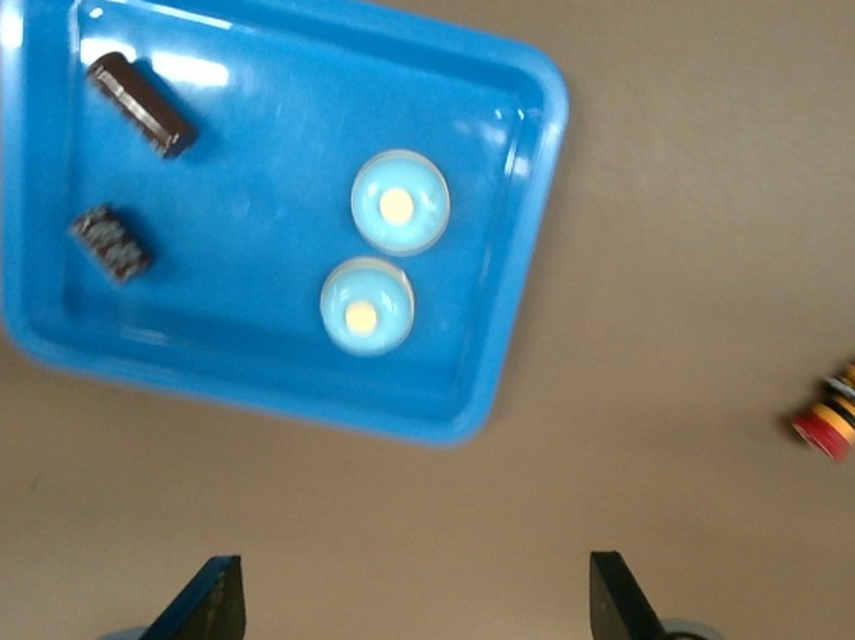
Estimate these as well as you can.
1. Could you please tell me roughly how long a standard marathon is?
About 42 kilometres
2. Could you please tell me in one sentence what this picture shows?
It shows a blue tray on a brownish surface holding two dark brown pieces and two round, light blue items with pale centres, with a striped object at the right edge.
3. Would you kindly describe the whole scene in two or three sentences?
A shiny blue tray rests on a plain brownish surface, with two dark brown pieces on its left side and two round, light blue items with pale centres on its right. A striped object in red, yellow and black is partly visible at the right edge. Two dark gripper fingers reach in from the bottom of the view.
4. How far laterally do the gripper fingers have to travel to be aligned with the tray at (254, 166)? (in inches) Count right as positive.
-4.7
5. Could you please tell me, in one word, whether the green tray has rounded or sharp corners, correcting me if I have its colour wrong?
Blue
